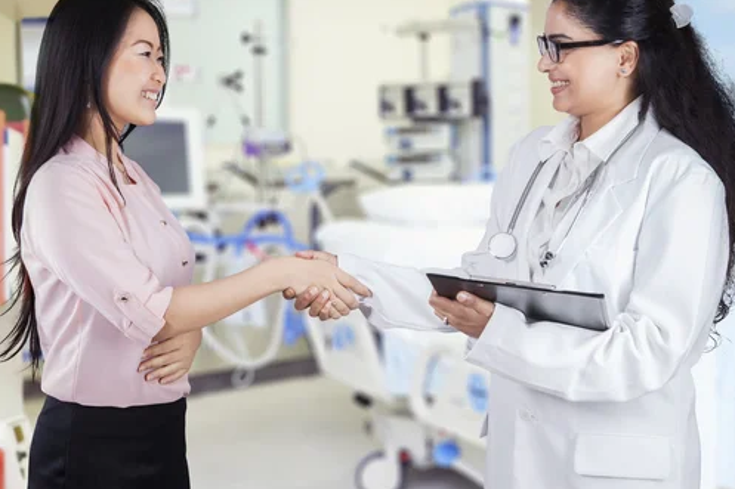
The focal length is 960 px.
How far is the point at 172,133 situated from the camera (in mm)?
4295

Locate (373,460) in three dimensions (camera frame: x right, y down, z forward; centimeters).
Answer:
(2, 78, 349)

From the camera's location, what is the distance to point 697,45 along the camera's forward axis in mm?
1387

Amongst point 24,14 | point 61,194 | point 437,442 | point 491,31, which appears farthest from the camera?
point 491,31

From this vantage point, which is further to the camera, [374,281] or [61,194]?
[374,281]

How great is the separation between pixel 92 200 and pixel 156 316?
0.56 feet

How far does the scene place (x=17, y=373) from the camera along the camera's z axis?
2.00 m

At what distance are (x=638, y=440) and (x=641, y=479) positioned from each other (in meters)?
0.05

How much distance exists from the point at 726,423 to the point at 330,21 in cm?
399

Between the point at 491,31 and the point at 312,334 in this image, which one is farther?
the point at 491,31

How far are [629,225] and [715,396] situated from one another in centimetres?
105

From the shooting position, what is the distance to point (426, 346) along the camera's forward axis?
2988mm

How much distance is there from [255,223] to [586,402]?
11.2 feet

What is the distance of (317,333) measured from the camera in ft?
11.9

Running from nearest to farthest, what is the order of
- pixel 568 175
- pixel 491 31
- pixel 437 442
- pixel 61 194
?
pixel 61 194 → pixel 568 175 → pixel 437 442 → pixel 491 31

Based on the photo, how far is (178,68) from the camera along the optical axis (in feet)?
16.9

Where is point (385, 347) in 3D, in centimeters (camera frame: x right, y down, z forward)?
(6, 36, 335)

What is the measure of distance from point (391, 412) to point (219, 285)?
2287 mm

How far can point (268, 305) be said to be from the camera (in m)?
5.35

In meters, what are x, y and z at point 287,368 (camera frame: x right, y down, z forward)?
(-0.45, 0.70, 5.46)

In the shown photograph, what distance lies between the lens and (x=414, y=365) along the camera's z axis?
305 cm

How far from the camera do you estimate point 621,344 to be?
126cm

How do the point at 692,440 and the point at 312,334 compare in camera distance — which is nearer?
the point at 692,440
